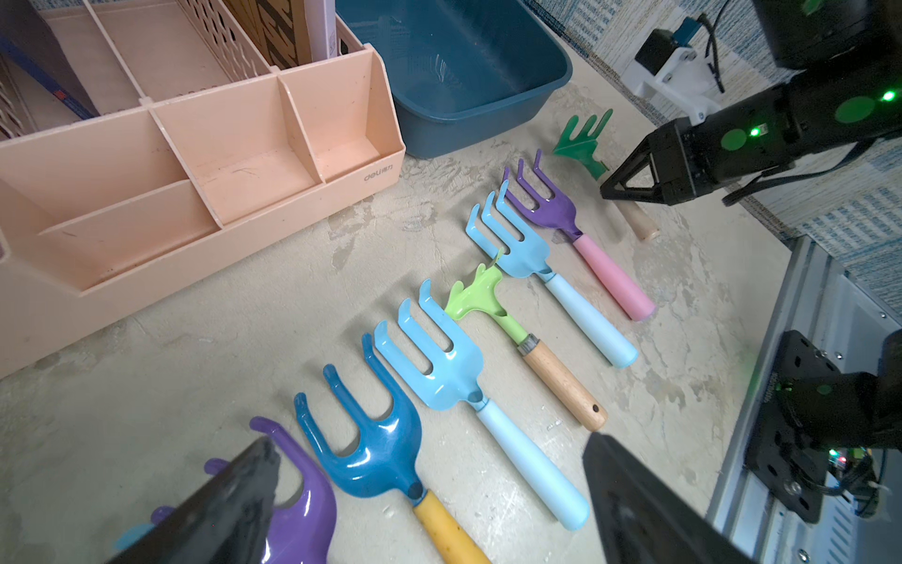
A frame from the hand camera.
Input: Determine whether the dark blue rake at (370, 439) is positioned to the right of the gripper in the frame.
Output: Nope.
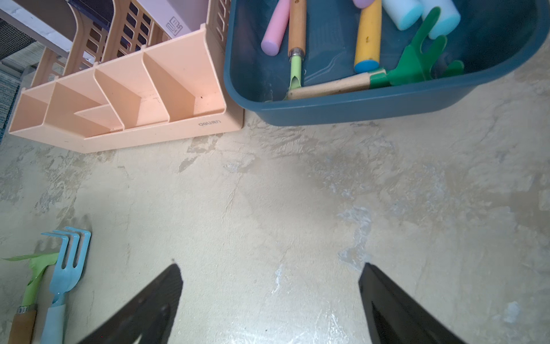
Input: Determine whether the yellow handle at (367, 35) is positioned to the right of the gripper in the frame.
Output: Yep.
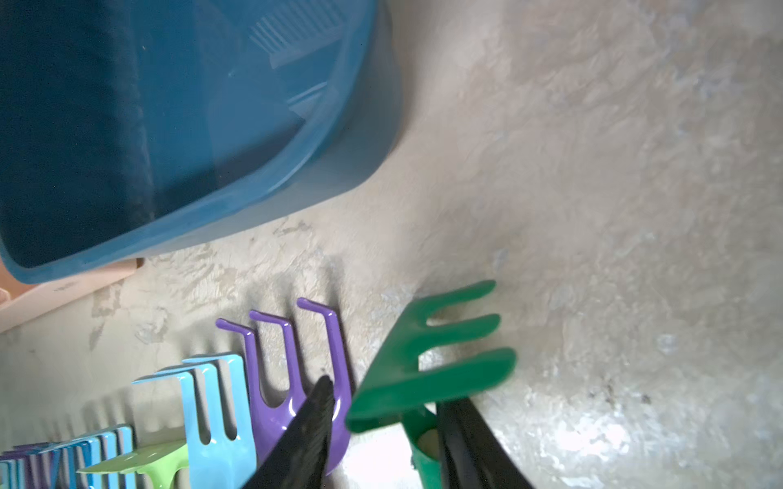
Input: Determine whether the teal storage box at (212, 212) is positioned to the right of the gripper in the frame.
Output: Nope.
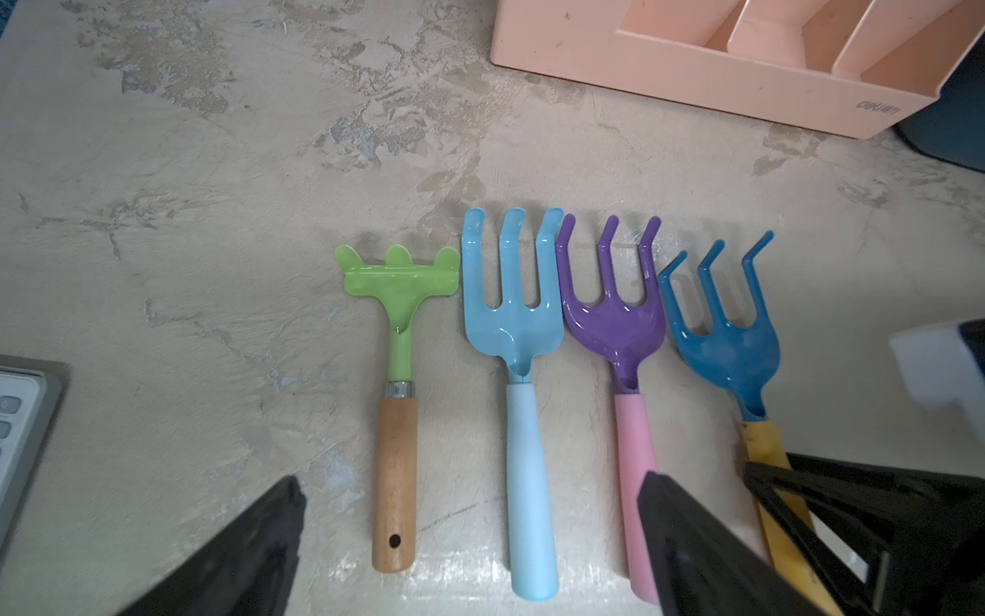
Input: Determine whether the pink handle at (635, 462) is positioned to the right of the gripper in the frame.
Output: Yep.
